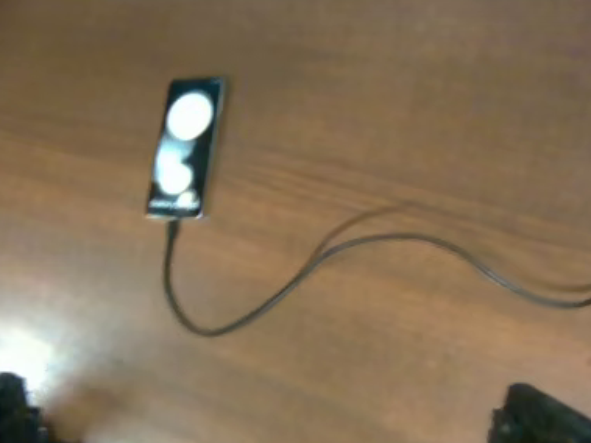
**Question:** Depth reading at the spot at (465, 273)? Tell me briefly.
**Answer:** About 0.458 m from the camera.

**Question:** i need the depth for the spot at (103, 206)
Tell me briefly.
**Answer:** The camera is 0.584 m from the spot at (103, 206).

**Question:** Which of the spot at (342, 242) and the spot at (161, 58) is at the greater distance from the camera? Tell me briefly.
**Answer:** The spot at (161, 58), I'd say.

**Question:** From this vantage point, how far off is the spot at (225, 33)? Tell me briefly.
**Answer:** Maybe 0.599 m.

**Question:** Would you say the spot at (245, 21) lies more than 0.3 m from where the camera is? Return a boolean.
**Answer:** True

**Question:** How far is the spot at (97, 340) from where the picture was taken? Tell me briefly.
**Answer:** The spot at (97, 340) sits about 0.542 m away.

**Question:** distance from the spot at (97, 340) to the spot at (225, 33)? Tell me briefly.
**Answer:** It's about 0.383 m.

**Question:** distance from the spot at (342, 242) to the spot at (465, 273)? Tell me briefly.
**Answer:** It comes to 0.115 m.

